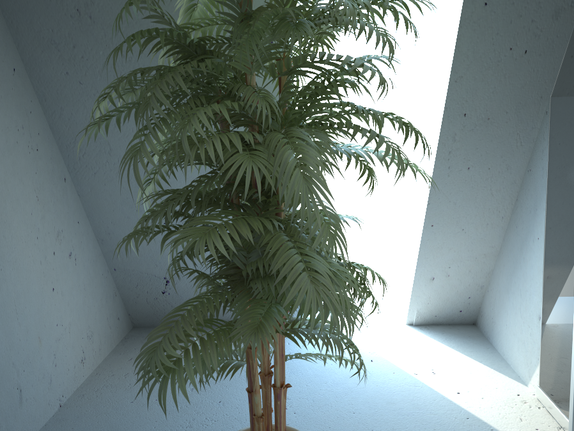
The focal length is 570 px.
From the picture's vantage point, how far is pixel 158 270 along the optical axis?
10.9 ft

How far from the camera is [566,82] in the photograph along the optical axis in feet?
7.47

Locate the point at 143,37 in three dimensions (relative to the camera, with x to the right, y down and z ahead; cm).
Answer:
(-39, -49, 155)

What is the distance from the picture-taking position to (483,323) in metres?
3.46

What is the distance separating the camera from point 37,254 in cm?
246

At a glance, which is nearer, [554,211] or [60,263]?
[554,211]

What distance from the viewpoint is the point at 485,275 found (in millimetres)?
3287

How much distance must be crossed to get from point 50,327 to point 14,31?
1.29 metres

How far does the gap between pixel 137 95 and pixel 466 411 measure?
1921 mm

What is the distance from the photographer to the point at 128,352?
331 centimetres

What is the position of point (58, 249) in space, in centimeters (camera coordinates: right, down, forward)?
(-108, 16, 266)

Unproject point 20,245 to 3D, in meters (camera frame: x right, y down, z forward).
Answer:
(-1.09, 0.12, 2.31)

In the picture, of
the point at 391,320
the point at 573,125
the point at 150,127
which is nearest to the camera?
the point at 150,127

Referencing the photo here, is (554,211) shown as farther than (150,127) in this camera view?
Yes

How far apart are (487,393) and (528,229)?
801 millimetres

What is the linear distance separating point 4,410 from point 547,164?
244 cm

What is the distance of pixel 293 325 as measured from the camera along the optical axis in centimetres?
169

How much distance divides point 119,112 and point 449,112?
1.50 metres

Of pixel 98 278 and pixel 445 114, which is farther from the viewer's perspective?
pixel 98 278

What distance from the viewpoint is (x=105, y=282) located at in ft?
10.7

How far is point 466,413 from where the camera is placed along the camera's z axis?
2509mm

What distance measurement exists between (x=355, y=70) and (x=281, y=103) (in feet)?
0.72

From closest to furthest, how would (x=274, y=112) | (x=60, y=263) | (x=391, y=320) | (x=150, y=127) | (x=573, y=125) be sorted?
(x=150, y=127) < (x=274, y=112) < (x=573, y=125) < (x=60, y=263) < (x=391, y=320)
